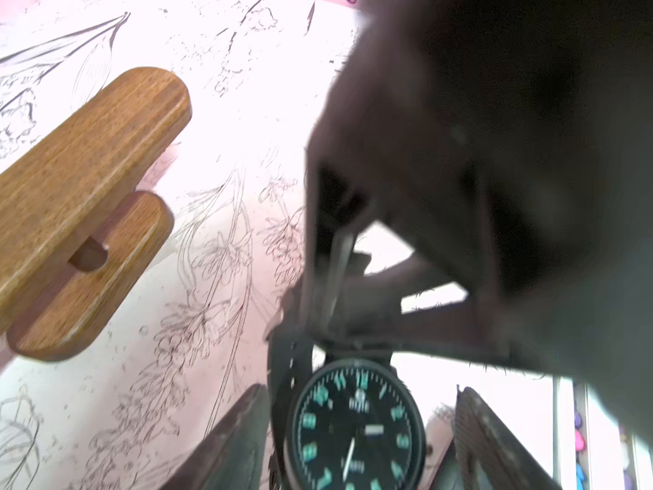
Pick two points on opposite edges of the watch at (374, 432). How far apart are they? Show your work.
Actual span ≈ 4.0 cm
Opposite edges: (285, 432), (424, 432)
Span in the image = 424 - 285 = 139 px
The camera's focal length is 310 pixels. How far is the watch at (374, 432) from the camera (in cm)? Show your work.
Depth = focal length × actual span / span in the image = 310 × 4.0 / 139 = 8.9 cm
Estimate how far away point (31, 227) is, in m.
0.164
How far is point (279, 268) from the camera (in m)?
0.250
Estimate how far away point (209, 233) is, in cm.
26.1
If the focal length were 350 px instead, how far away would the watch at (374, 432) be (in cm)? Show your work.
Depth = focal length × actual span / span in the image = 350 × 4.0 / 139 = 10.1 cm
